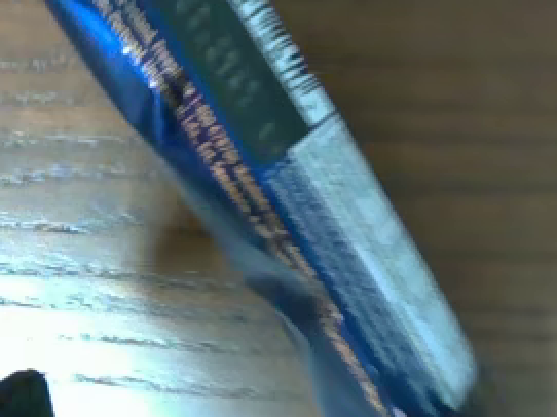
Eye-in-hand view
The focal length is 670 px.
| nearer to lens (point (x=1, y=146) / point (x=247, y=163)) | point (x=247, y=163) |
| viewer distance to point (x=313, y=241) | 90 millimetres |
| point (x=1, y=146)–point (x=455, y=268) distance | 83 millimetres |
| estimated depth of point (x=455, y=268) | 120 millimetres |
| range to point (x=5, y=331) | 124 millimetres |
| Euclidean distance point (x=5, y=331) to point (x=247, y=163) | 65 millimetres |
